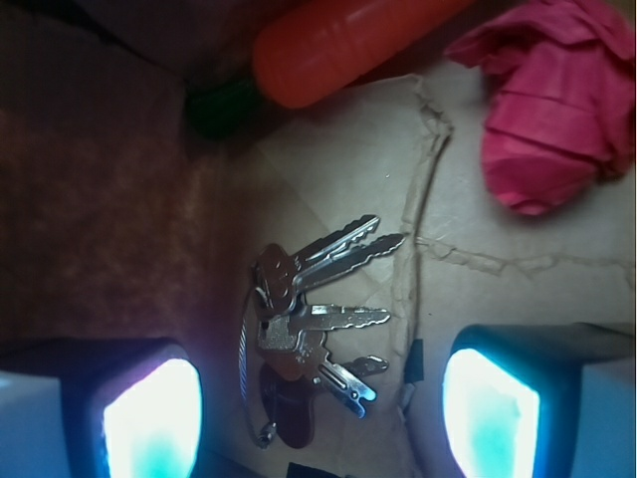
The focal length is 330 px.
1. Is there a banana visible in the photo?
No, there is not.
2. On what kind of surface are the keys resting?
The keys are resting on a creased, torn surface that resembles brown paper or cardboard.
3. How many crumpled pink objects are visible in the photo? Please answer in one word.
One
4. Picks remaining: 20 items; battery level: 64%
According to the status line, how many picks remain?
There are 20 items remaining to be picked.
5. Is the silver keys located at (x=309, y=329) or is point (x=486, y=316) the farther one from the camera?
I'd go with the silver keys located at (x=309, y=329).
